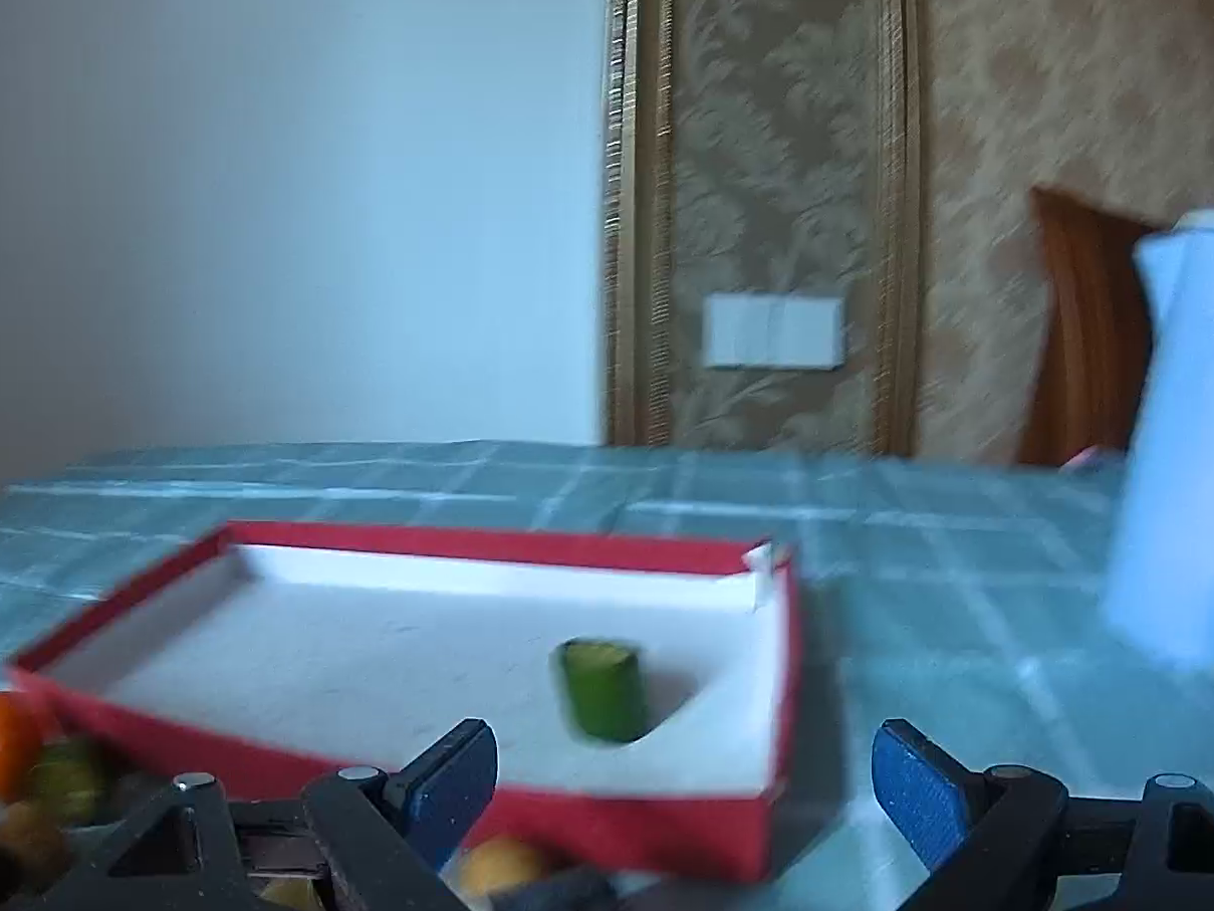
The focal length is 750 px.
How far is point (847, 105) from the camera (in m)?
0.824
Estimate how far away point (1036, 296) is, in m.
1.018
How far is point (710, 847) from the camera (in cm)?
19.4
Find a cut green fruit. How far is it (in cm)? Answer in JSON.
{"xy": [600, 674], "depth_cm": 25.6}
